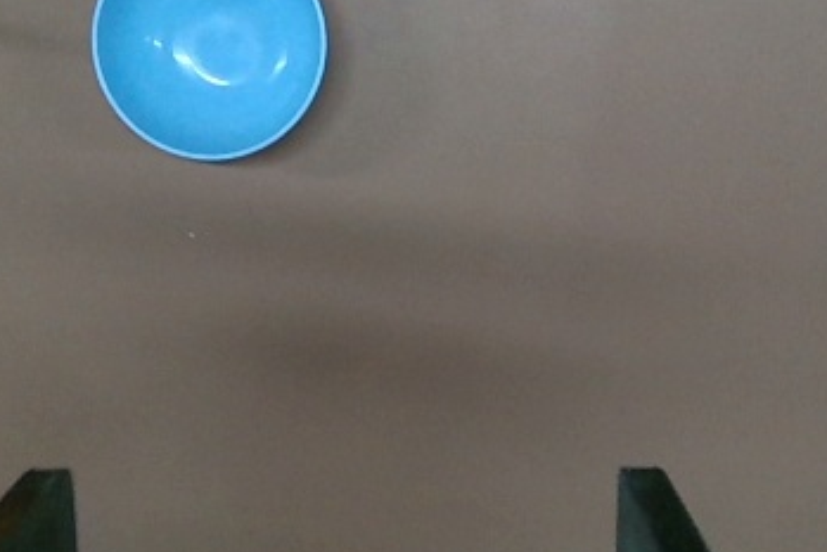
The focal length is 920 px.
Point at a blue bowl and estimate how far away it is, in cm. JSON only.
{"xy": [207, 13], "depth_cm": 55.6}
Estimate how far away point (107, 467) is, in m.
0.599
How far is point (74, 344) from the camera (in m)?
0.593
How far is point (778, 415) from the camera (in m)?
0.586
